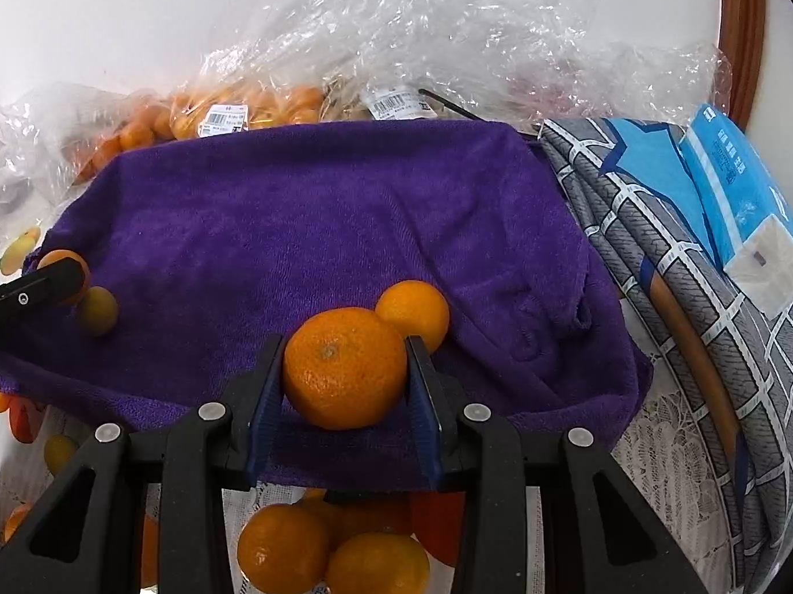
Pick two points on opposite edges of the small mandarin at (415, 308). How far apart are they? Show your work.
Physical size ≈ 3.0 cm
Edges: (390, 287), (446, 335)
Size in pixels = √((446 - 390)² + (335 - 287)²) = 74 px
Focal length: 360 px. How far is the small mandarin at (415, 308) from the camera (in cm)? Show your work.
Distance = focal length × physical size / size in pixels = 360 × 3.0 / 74 = 14.6 cm
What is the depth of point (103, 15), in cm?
30.1
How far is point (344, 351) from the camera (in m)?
0.10
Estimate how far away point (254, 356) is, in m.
0.16
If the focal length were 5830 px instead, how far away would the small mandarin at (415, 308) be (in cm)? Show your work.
Distance = focal length × physical size / size in pixels = 5830 × 3.0 / 74 = 236.4 cm
